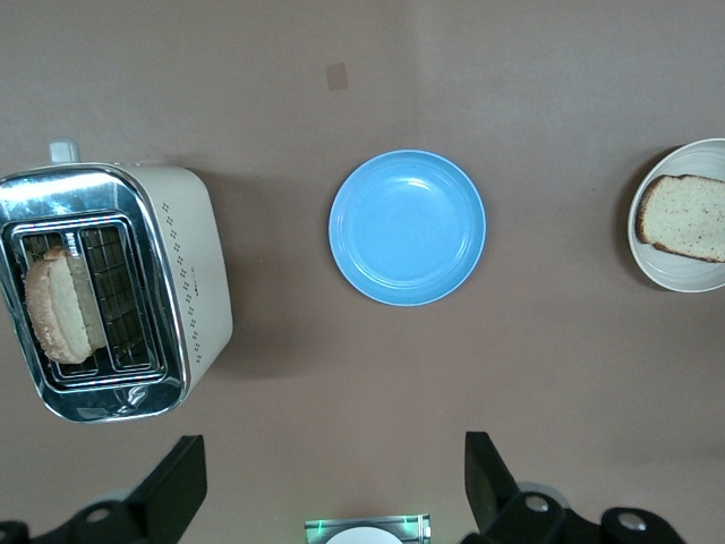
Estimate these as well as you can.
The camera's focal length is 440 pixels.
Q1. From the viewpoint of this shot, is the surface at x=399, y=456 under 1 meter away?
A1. Yes

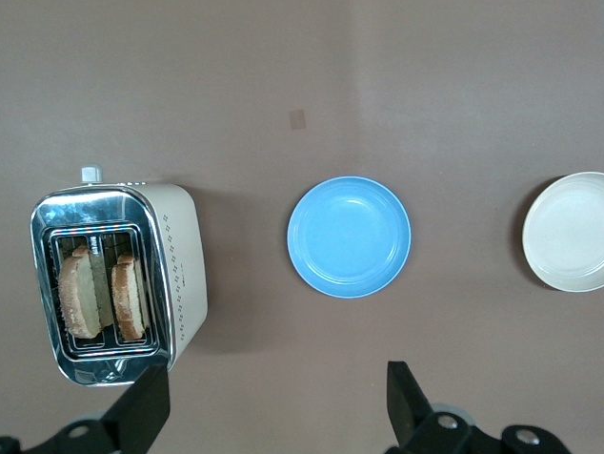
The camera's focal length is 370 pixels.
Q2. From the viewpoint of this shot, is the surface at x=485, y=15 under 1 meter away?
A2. Yes

